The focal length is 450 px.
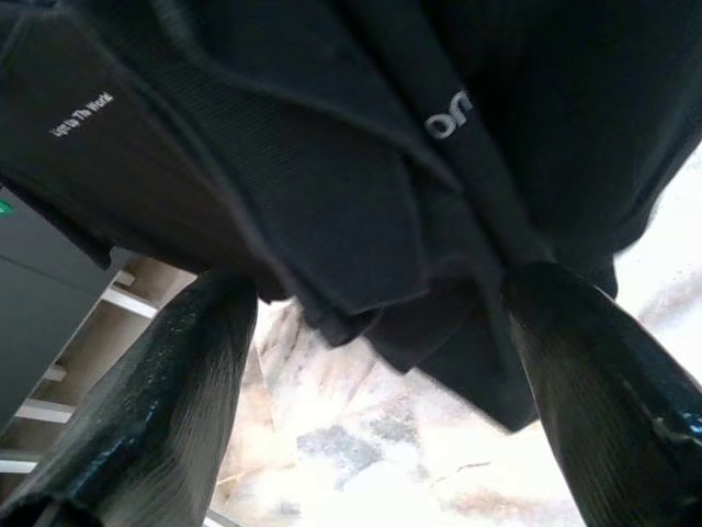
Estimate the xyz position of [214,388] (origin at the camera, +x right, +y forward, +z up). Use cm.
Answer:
(-2.3, 7.0, -2.0)

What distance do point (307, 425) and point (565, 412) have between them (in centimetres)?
87.2

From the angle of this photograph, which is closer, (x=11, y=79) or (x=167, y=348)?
(x=167, y=348)

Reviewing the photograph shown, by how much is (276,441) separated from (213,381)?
35.81 inches

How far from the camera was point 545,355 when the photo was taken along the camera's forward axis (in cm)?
8.0

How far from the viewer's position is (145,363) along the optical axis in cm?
6.2

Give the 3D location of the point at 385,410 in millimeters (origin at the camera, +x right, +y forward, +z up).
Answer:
(56, 810, -273)

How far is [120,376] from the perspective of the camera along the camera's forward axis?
0.200 feet

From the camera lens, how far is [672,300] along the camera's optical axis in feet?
2.131

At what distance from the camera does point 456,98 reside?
0.366 feet

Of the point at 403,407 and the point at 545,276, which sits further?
the point at 403,407

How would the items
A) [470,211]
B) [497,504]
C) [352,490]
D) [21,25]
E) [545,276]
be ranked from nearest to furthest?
[545,276] < [470,211] < [21,25] < [497,504] < [352,490]

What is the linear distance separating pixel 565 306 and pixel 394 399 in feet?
2.534

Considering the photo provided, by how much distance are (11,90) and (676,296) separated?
870 mm

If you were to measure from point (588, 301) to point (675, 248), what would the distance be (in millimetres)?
753

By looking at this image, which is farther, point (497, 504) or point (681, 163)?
point (497, 504)

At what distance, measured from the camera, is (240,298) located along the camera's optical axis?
9.0 cm

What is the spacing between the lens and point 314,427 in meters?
0.870

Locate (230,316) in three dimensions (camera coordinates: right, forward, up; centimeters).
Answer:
(-2.4, 8.5, -1.1)

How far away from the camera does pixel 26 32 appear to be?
382 millimetres

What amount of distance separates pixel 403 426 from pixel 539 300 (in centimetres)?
75.0

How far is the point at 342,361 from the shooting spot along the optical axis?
2.968 ft

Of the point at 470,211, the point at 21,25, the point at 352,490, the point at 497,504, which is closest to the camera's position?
the point at 470,211
